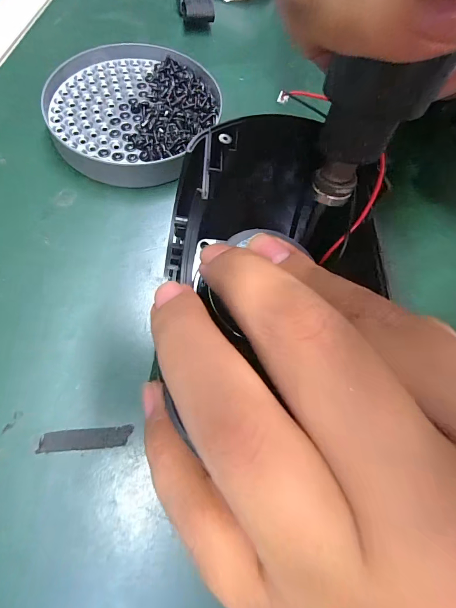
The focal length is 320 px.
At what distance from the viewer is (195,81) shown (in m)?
0.201

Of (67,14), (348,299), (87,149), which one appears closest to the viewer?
(348,299)

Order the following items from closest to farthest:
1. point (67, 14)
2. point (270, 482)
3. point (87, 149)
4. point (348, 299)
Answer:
point (270, 482) → point (348, 299) → point (87, 149) → point (67, 14)

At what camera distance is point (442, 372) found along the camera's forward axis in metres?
0.081

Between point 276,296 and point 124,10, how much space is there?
1.045 ft

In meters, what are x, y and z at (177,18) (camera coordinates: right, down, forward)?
(-0.045, -0.260, 0.245)

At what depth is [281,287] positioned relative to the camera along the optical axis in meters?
0.084

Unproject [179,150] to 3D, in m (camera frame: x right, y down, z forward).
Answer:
(-0.030, -0.094, 0.178)

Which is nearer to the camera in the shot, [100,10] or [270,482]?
[270,482]

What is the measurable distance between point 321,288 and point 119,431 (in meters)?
0.106

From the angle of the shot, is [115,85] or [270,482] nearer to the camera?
[270,482]

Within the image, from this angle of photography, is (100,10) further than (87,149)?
Yes

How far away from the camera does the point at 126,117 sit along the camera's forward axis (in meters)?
0.185

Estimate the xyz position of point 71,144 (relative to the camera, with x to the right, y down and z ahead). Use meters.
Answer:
(-0.097, -0.099, 0.171)

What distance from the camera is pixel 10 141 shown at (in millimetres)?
179

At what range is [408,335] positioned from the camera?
0.088 metres

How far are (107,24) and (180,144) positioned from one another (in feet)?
0.549

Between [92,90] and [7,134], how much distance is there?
0.066 metres

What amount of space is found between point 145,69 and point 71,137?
0.082 m

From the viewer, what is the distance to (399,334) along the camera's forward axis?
88 mm

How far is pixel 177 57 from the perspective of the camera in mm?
198

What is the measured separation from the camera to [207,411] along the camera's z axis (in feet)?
0.227

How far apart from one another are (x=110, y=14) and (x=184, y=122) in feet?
0.539
